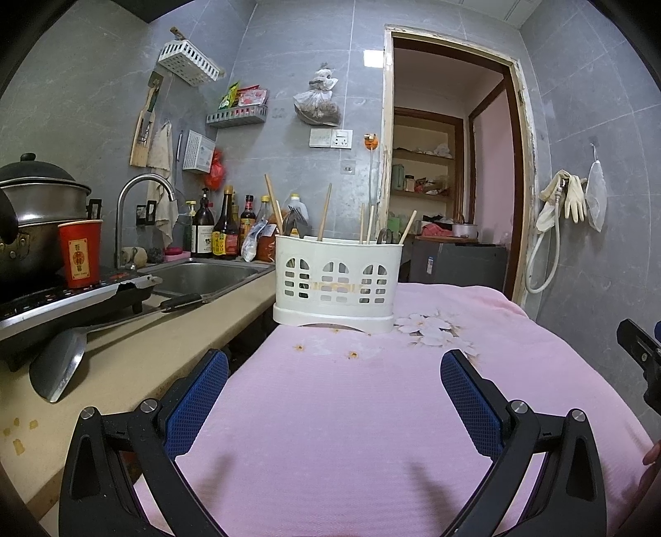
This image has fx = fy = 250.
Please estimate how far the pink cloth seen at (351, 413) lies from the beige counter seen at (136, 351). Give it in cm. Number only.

23

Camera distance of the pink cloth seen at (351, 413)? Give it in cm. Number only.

18

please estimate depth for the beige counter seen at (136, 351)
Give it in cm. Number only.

21

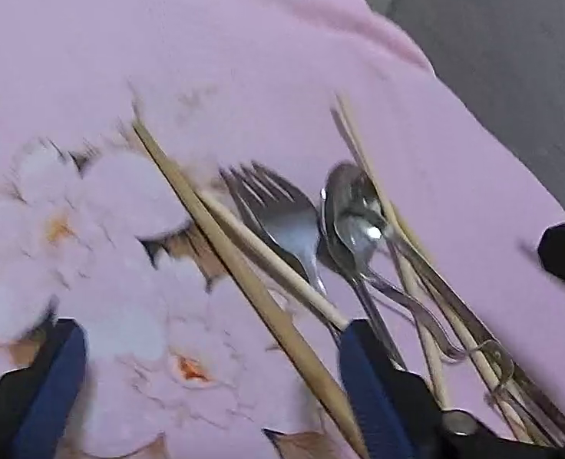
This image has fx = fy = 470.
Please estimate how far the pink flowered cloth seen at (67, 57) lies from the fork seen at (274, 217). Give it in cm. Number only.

15

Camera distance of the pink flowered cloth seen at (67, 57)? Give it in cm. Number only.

23

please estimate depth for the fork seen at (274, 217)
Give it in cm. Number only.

19

